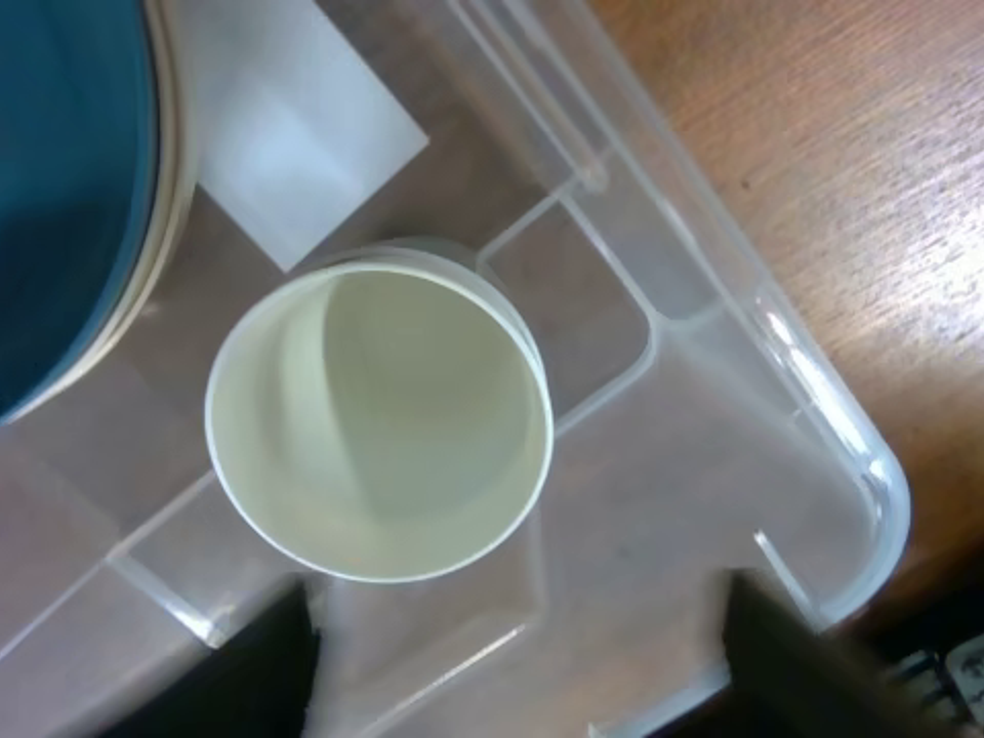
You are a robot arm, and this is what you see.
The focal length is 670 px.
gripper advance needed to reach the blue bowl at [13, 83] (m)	0.15
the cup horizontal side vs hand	left
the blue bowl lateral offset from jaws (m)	left: 0.16
